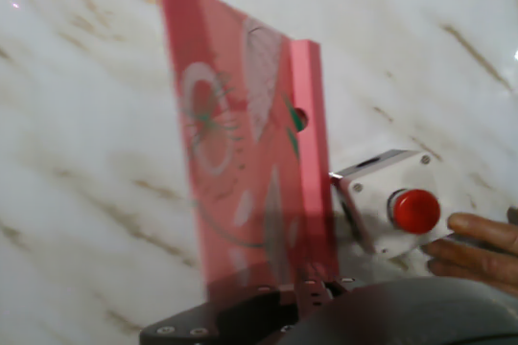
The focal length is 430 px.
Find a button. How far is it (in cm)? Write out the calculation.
Pixel: (414, 202)
Opposite edges: (391, 212), (439, 212)
Apparent size = 439 - 391 = 48 px
Real size ~ 3.5 cm
Distance from the camera = focal length * real size / apparent size = 430 * 3.5 / 48 = 31.4 cm
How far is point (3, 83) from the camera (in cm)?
40.5
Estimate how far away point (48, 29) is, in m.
0.400
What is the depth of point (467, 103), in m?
0.404
